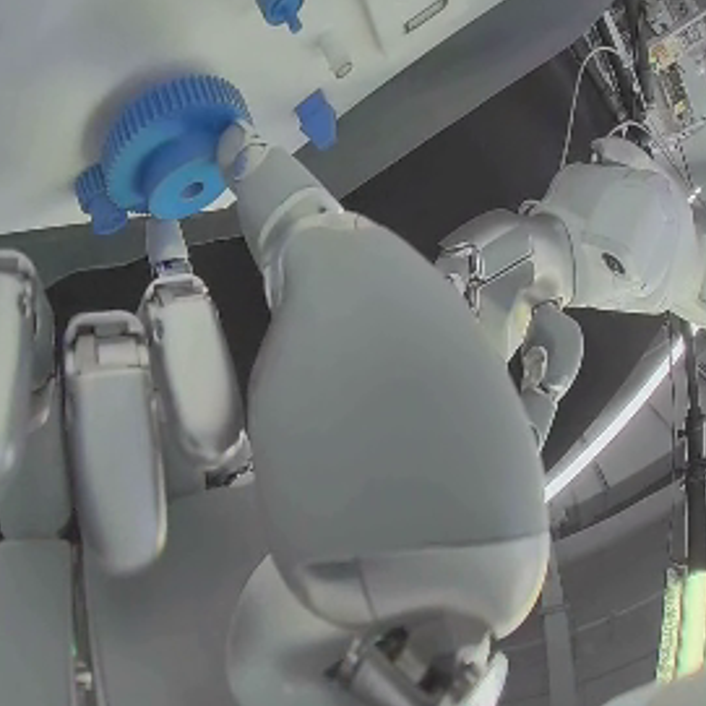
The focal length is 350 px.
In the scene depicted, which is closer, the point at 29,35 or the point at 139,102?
the point at 29,35

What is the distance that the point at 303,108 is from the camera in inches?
6.97

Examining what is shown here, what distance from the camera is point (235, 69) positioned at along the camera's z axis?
115 mm

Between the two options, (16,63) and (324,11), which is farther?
(324,11)

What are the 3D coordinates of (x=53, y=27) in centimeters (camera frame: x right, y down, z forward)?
(-6.9, -6.2, 4.7)

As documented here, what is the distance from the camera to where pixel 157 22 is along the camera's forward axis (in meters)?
0.070

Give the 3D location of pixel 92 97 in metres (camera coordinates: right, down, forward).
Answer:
(-0.081, -0.064, 0.077)

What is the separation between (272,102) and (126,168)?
93mm

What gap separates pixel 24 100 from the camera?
0.187 ft

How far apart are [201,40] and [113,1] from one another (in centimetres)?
3.9

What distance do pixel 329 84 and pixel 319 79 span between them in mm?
14

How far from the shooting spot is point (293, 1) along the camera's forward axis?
0.078 m

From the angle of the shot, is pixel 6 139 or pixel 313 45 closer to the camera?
pixel 6 139

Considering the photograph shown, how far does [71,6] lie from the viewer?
1.80 inches

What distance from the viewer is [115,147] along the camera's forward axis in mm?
89

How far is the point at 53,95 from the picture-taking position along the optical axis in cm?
6.4

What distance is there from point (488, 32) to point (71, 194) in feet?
0.996

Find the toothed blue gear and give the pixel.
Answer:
(181, 155)
